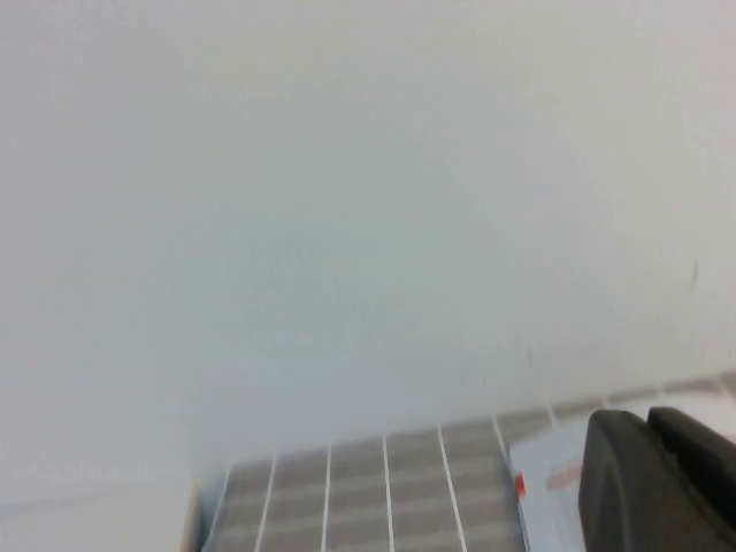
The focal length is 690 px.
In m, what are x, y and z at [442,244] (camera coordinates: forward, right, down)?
(0.499, 0.056, -0.030)

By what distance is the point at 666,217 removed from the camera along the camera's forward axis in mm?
499

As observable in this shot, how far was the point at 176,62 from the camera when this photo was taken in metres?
0.440

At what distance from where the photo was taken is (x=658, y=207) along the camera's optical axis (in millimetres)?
496

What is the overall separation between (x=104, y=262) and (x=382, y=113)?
22.2cm

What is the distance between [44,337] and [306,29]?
29.4 cm

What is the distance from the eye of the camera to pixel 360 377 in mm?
543

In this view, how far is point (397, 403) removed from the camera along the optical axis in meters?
0.553

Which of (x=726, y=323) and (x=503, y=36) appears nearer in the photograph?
(x=503, y=36)

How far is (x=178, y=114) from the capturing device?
453 millimetres

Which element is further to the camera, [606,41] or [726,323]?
[726,323]

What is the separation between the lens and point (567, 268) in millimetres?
513

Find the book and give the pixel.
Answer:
(552, 490)

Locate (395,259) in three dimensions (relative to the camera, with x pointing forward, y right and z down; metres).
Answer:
(0.503, 0.023, -0.019)

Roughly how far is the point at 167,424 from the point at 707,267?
42.9cm

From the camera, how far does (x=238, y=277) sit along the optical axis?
1.654 ft

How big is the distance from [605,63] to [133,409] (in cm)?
42.3
